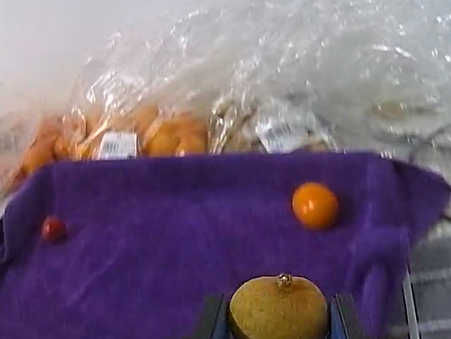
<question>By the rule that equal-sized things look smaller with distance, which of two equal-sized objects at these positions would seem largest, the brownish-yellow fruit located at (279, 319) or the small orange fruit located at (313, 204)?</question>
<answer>the brownish-yellow fruit</answer>
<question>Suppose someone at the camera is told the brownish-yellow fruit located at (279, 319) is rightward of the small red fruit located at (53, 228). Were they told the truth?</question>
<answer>yes</answer>
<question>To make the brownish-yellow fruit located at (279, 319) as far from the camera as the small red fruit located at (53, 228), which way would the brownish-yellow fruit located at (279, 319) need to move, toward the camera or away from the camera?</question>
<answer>away from the camera</answer>
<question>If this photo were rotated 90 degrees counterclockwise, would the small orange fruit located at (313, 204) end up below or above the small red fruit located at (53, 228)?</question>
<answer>above</answer>
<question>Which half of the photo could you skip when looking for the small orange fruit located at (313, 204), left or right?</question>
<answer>left</answer>
